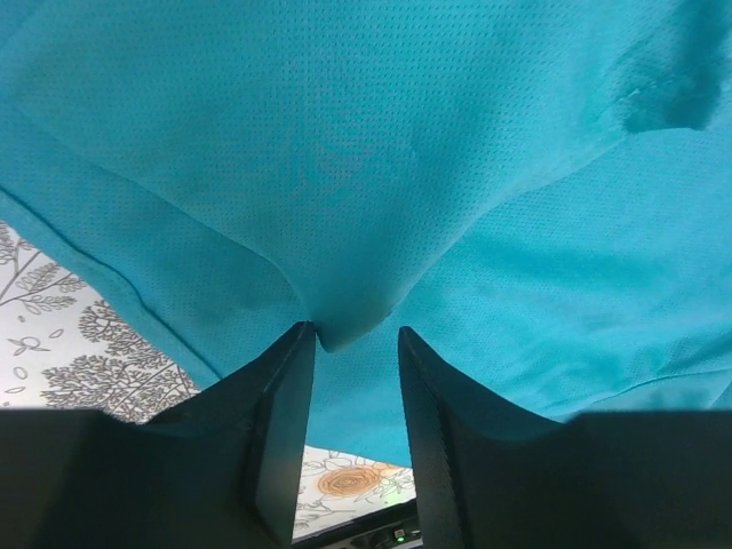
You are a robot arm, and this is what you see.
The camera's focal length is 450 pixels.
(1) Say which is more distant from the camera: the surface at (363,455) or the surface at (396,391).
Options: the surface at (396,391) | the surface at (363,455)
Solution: the surface at (363,455)
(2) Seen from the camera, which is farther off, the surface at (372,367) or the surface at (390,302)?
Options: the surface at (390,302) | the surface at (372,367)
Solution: the surface at (372,367)
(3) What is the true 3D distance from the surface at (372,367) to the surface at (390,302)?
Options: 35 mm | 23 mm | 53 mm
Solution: 53 mm
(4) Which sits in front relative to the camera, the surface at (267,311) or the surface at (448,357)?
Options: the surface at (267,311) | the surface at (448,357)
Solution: the surface at (267,311)
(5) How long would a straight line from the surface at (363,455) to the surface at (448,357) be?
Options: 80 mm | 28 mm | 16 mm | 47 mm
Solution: 80 mm
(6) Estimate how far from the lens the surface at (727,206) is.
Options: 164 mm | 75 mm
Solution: 164 mm
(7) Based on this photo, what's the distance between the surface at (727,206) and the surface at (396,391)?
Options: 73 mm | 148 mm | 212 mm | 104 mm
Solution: 148 mm
